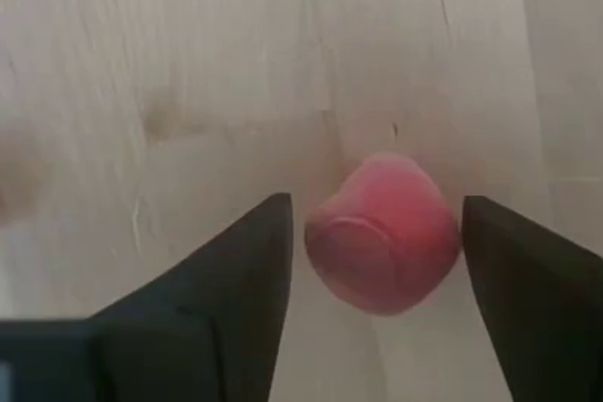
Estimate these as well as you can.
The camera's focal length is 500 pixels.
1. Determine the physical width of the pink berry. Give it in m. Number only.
0.032
